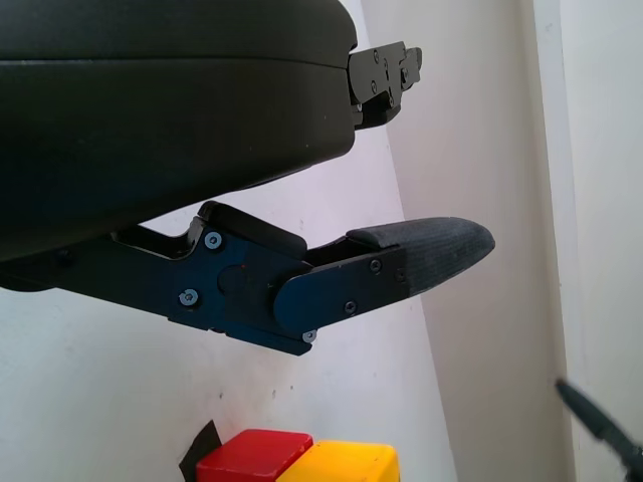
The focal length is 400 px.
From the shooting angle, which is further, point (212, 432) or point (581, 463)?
point (581, 463)

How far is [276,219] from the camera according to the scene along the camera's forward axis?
269 mm

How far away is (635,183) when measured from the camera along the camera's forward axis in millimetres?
446

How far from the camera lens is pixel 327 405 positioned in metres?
0.30

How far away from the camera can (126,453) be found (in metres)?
0.16

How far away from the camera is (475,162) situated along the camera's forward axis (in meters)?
0.46

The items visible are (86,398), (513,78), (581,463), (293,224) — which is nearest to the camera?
(86,398)

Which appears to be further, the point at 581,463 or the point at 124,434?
the point at 581,463

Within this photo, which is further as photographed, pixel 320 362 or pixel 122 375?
pixel 320 362

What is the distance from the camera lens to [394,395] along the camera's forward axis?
43.2cm

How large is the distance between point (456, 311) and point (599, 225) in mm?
201

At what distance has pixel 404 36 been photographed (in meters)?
0.43

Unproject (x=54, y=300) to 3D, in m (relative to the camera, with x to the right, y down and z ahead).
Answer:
(-0.096, 0.023, 0.141)

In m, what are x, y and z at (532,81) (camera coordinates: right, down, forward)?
(0.222, -0.162, 0.407)

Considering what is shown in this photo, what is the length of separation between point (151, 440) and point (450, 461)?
1.925 ft

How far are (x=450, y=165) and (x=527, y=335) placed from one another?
253mm

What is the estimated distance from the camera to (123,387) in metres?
0.16

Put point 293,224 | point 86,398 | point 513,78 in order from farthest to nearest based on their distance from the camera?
point 513,78
point 293,224
point 86,398

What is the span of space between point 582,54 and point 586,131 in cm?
8.1

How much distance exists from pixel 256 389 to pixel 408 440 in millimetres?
302

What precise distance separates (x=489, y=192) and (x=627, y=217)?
162 millimetres

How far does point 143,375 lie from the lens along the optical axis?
0.559 feet

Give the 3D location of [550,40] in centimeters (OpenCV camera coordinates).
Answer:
(22.1, -18.9, 37.5)
